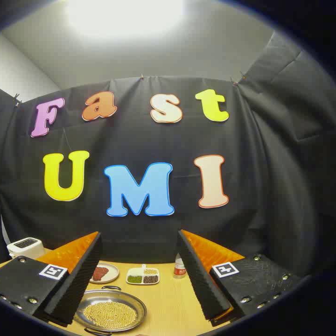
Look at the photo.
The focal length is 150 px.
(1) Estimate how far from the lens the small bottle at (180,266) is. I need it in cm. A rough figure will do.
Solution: 54 cm
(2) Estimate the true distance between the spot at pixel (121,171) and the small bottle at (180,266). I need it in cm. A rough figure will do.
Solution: 59 cm
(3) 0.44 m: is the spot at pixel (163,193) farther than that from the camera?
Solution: yes
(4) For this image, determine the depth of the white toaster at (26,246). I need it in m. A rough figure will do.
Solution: 0.36 m
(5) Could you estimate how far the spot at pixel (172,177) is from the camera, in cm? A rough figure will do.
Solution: 73 cm
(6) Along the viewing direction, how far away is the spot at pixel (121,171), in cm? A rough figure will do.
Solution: 71 cm
